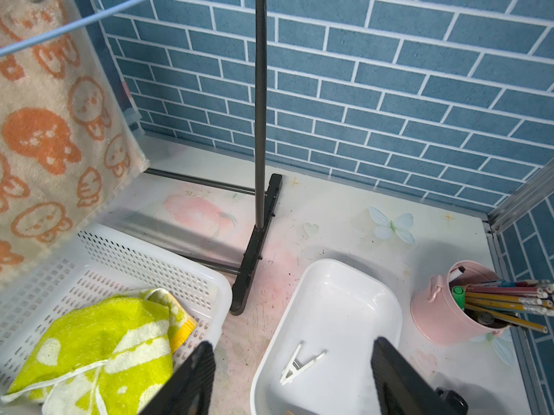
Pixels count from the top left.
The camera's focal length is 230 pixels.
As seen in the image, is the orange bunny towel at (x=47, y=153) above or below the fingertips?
Above.
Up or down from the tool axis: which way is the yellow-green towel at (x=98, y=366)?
Down.
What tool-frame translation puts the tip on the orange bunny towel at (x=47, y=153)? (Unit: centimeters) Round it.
Left: 29cm, up: 3cm, forward: 21cm.
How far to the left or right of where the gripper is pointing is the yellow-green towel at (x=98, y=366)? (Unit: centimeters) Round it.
Left: 26cm.
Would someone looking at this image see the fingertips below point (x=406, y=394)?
No.
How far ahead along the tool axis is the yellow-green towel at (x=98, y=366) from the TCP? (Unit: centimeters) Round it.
13cm.
